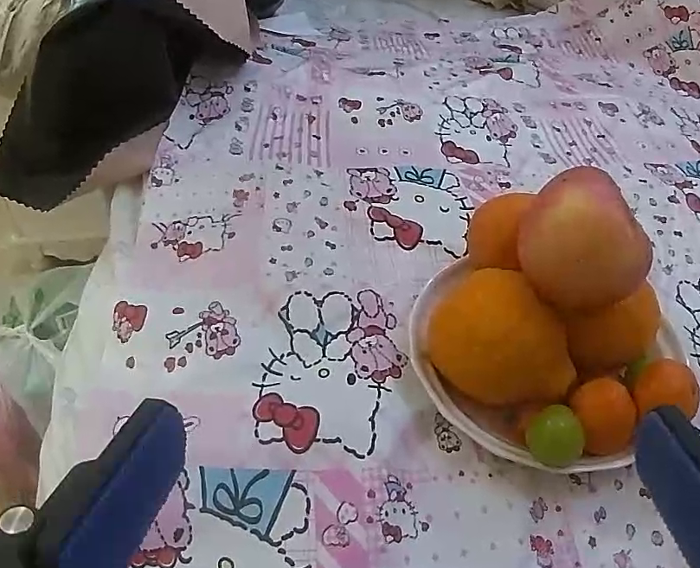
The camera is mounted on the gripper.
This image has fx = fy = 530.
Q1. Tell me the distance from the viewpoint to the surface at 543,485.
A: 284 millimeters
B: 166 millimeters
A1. A

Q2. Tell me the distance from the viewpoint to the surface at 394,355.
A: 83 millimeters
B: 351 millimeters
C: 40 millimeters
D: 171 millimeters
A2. B

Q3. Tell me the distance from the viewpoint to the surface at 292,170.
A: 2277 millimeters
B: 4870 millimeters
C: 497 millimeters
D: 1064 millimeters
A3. C

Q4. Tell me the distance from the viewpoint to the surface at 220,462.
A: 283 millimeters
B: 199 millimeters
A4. A

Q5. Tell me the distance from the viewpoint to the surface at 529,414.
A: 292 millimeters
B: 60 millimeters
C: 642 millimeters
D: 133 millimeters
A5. A

